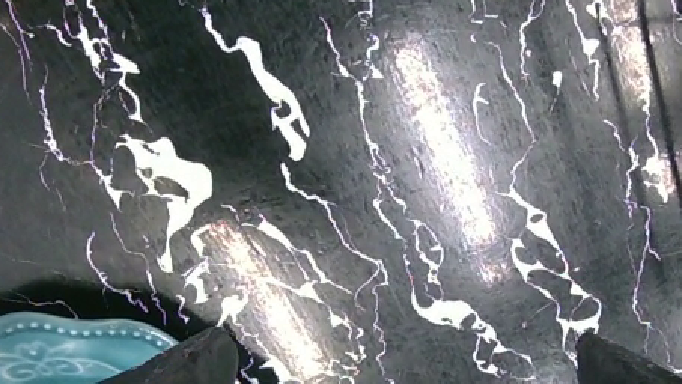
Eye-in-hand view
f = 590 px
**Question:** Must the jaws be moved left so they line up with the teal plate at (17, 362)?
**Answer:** yes

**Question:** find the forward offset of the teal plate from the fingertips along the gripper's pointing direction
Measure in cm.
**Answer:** 3.8

